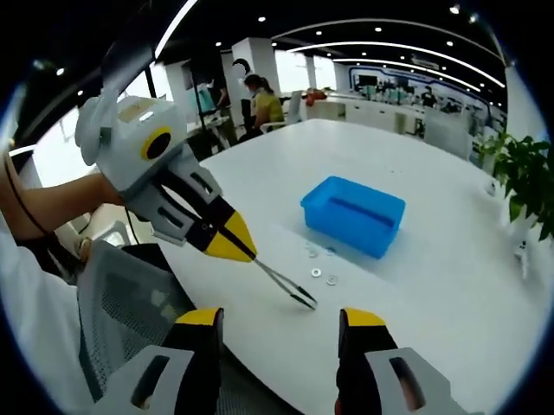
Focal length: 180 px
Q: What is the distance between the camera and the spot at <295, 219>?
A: 36.2 cm
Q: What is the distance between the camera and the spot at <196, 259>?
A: 31.0 cm
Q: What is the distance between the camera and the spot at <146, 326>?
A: 16.4 cm
